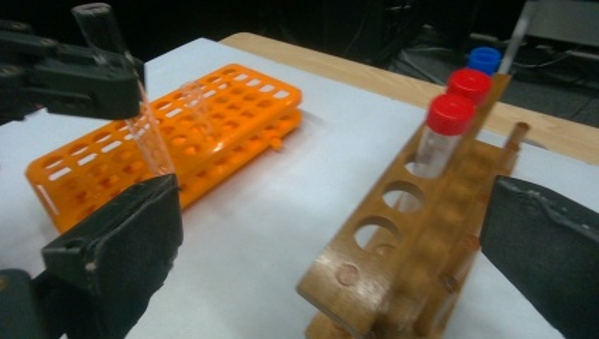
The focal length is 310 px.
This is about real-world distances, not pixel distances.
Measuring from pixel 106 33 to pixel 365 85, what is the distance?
14.56 inches

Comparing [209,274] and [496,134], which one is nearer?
[209,274]

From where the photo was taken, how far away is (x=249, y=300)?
22.0 cm

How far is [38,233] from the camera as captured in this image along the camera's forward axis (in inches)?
10.96

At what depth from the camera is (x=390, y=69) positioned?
1.70 meters

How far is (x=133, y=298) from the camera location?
66mm

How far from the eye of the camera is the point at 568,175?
0.28m

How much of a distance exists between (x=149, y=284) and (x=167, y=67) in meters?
0.51

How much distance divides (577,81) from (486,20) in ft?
1.96

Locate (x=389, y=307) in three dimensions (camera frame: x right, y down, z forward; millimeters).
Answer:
(57, 88, 194)

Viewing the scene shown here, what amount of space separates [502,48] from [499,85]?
1.90 metres

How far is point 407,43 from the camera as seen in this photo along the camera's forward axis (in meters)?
1.87

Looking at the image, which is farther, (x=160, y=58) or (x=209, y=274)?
(x=160, y=58)

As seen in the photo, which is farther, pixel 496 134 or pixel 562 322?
pixel 496 134

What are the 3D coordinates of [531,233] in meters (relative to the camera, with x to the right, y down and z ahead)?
(0.054, 0.015, 0.071)

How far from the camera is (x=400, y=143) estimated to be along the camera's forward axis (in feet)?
1.07

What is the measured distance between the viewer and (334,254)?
0.15 m
